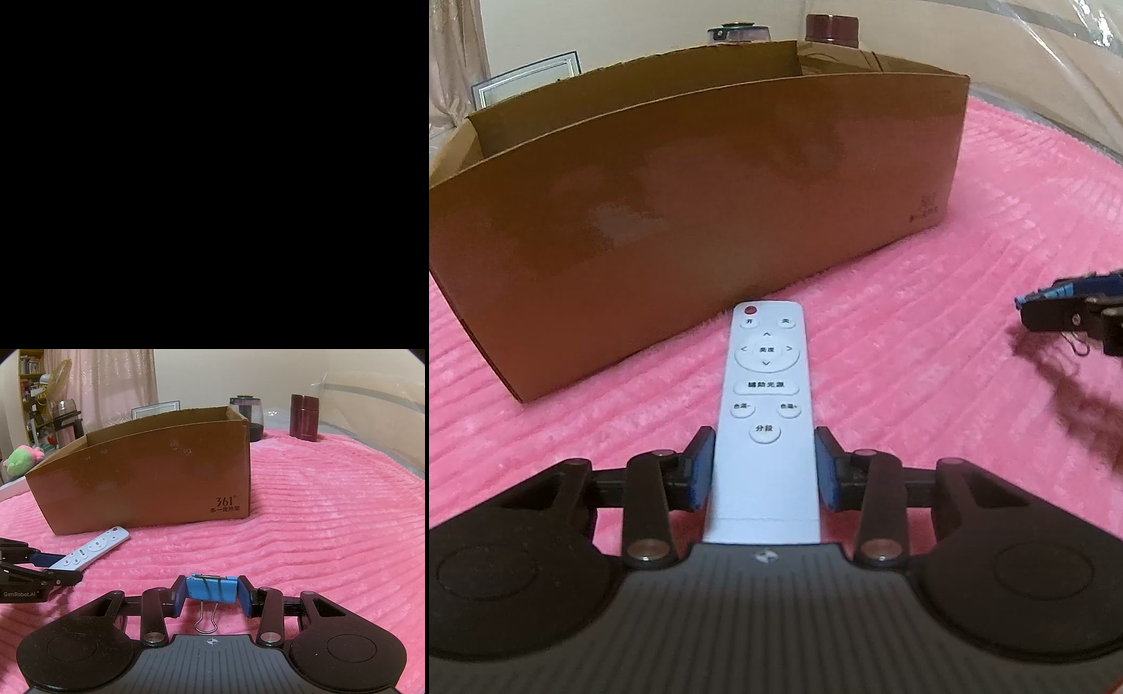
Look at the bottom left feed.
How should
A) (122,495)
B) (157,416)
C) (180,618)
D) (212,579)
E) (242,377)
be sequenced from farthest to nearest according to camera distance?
1. (242,377)
2. (157,416)
3. (122,495)
4. (180,618)
5. (212,579)

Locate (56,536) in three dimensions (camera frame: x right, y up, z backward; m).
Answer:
(-0.270, -0.007, -0.270)

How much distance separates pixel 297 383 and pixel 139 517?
154.2cm

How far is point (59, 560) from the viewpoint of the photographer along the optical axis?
19.9 cm

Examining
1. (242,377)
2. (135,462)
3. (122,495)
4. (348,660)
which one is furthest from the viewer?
(242,377)

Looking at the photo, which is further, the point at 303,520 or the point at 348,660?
the point at 303,520

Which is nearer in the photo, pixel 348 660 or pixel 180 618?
pixel 348 660

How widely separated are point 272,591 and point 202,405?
54.76 inches

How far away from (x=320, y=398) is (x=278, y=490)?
1.486 m

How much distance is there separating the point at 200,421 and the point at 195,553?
0.921 ft

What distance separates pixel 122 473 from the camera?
21.0 cm

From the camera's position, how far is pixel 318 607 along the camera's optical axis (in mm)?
76

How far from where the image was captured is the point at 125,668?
41 millimetres

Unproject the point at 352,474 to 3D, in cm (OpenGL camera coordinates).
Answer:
(34.2, 14.0, -37.7)

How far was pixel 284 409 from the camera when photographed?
1.196 m

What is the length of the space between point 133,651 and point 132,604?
0.038 meters

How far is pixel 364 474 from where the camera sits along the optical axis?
0.380m

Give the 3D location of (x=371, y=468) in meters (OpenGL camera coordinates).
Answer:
(0.463, 0.184, -0.414)

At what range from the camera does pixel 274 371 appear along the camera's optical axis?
1.018 metres

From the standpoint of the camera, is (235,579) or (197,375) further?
(197,375)

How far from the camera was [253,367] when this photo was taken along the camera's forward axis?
997 millimetres

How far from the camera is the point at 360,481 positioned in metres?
0.351

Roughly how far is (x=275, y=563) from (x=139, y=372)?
2.194 m
